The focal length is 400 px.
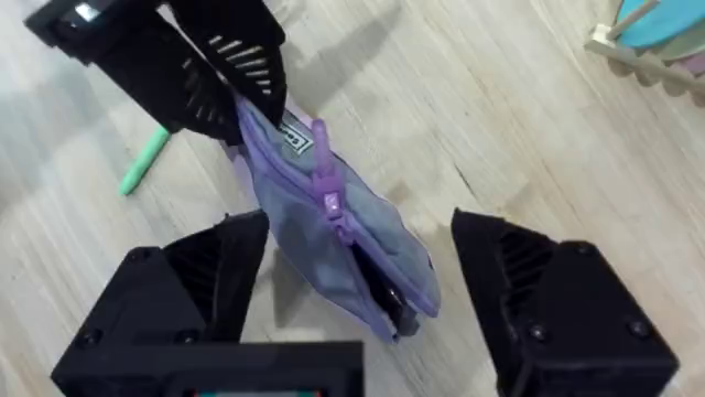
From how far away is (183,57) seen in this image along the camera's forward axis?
0.730 ft

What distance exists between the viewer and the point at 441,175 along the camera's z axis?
1.137 feet

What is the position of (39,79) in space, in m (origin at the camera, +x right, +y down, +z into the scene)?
(-0.281, -0.100, 0.355)

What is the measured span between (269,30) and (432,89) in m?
0.165

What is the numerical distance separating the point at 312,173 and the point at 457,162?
0.150 meters

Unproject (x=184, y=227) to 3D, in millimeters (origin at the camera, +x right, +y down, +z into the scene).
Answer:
(-148, 30, 344)

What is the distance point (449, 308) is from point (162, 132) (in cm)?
28.6

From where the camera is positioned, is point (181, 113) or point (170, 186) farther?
point (170, 186)

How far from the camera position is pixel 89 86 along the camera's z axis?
0.355 meters

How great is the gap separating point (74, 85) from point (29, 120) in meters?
0.049

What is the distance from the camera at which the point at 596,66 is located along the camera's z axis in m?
0.354

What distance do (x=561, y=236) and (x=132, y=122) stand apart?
0.382 m

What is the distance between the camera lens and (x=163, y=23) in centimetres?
20.9

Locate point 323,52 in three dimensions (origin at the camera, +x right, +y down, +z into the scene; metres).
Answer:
(-0.030, -0.124, 0.356)

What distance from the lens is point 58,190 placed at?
348 mm

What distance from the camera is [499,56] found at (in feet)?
1.166

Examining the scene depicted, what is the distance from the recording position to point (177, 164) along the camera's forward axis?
349 mm

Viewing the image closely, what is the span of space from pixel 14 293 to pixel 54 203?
0.268 feet

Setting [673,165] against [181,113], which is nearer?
[181,113]

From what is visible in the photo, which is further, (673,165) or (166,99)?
(673,165)

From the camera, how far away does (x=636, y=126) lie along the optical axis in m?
0.350
